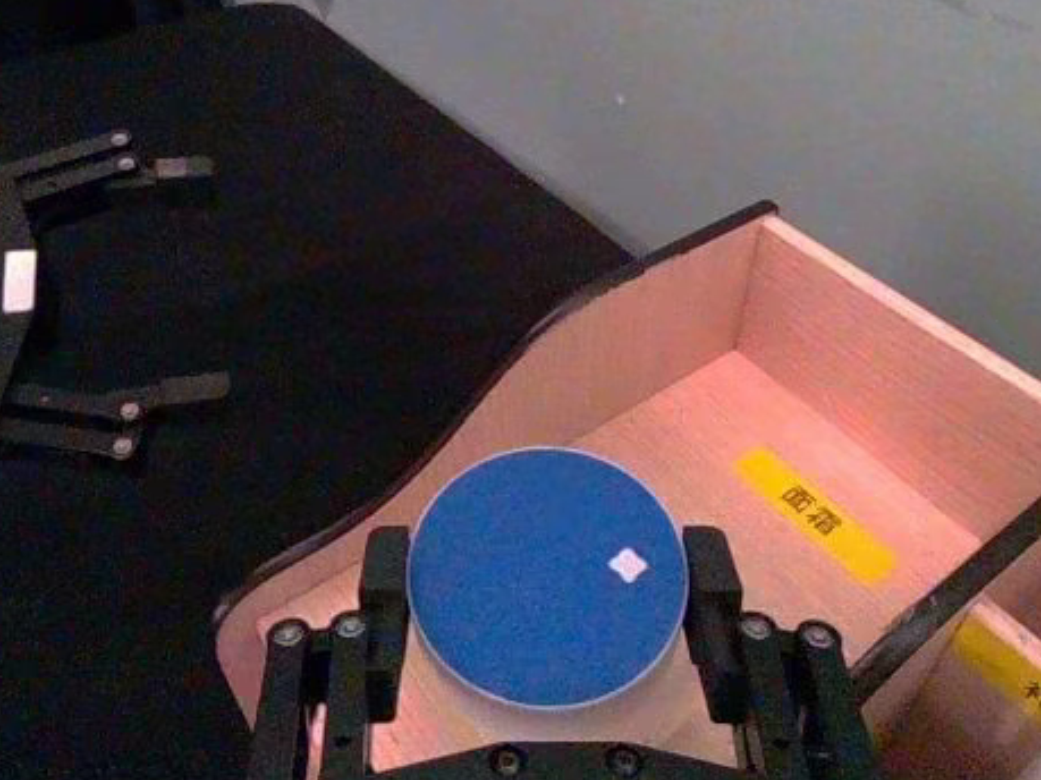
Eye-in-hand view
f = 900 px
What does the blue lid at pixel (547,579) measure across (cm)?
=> 4.7 centimetres.
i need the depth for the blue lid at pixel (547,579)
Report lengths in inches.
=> 5.9 inches.
